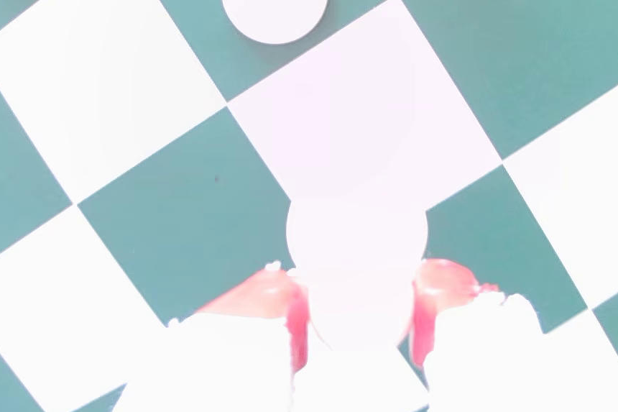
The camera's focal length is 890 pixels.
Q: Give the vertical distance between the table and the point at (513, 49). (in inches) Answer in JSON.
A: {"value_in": 0.0}
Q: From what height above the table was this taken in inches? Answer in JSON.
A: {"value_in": 6.5}
